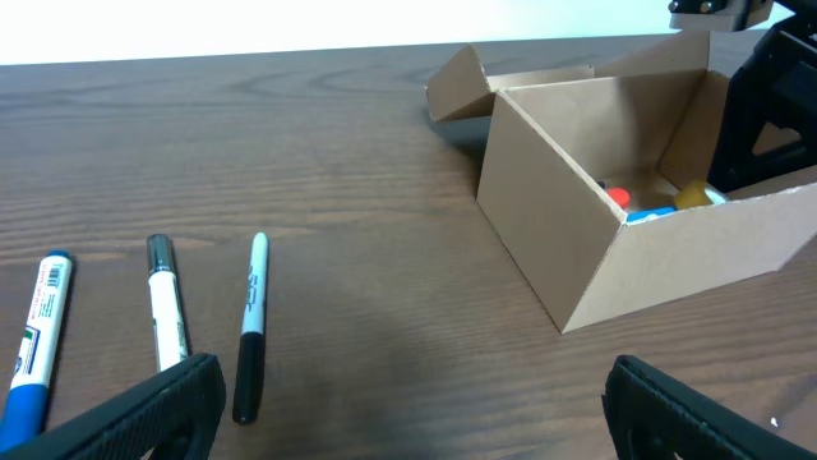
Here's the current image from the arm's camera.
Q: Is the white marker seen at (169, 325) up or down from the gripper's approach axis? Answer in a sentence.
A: Move the gripper down.
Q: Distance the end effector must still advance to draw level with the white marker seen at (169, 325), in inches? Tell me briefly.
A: Approximately 4.7 inches.
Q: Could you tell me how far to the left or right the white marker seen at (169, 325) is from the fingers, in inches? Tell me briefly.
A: Roughly 5.5 inches left.
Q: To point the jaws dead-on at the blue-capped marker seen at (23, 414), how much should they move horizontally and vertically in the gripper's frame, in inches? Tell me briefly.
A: 7.5 inches left and 3.8 inches down, roughly.
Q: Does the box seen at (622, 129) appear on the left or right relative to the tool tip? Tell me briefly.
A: Right!
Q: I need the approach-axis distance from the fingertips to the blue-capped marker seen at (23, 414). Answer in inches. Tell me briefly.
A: Roughly 2.8 inches ahead of the tips.
